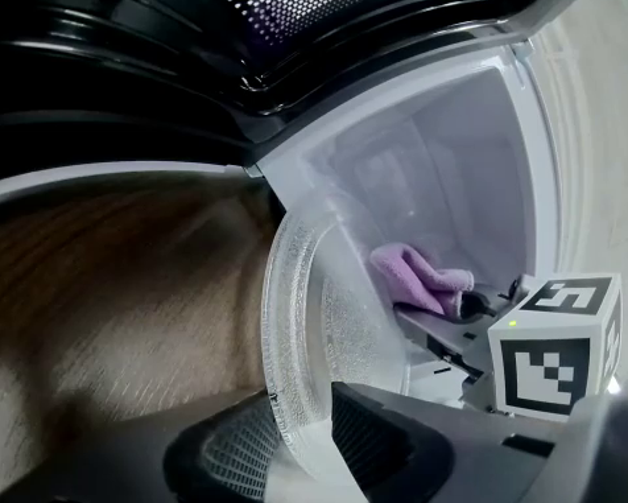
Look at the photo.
Looking at this photo, what's the depth of the surface at x=414, y=139? I'd say 341 millimeters.
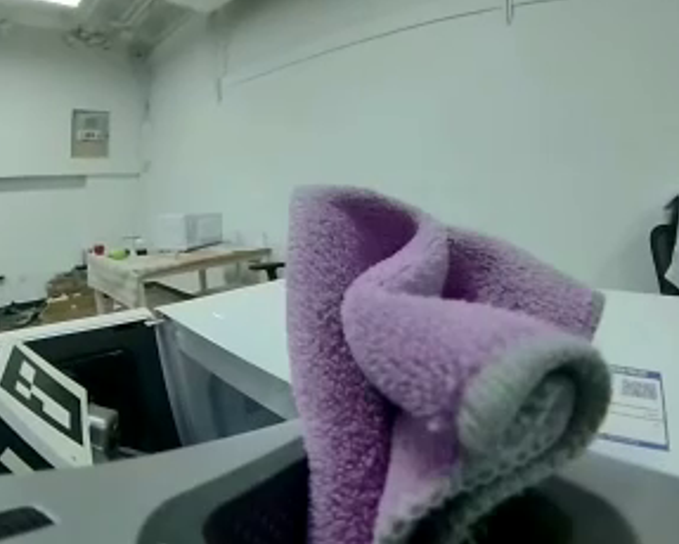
Looking at this photo, what's the depth of the surface at x=670, y=256? I'd say 1104 millimeters.
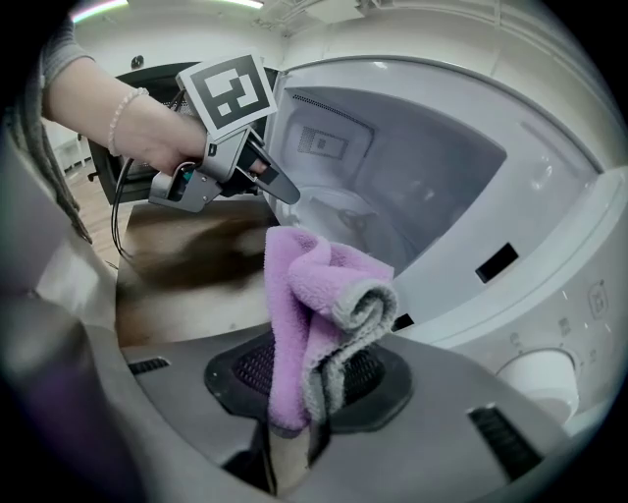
Looking at this photo, what's the depth of the surface at x=226, y=328? I'd say 146 millimeters.
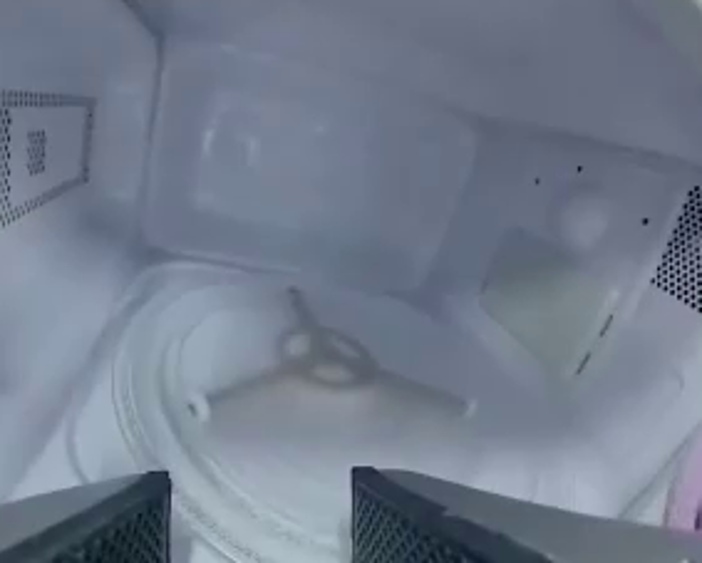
Looking at this photo, what's the depth of the three-armed hub seen at x=323, y=358? I'd say 227 millimeters.
